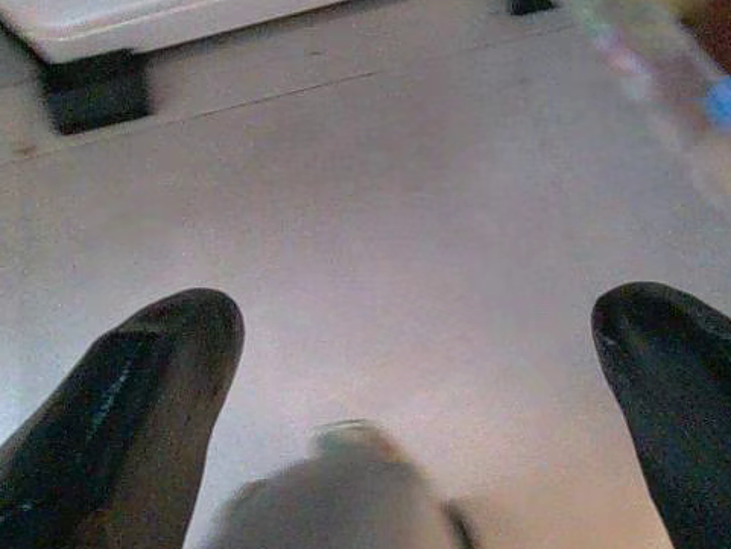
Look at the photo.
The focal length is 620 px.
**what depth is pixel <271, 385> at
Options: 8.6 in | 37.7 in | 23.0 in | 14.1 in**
23.0 in

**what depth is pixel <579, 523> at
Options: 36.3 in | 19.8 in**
19.8 in

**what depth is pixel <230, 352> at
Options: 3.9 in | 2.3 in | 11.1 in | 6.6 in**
3.9 in

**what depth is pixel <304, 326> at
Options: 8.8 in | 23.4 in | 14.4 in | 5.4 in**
23.4 in

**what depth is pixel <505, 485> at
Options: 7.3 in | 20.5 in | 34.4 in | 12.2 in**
20.5 in

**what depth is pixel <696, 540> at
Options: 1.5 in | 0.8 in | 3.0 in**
3.0 in

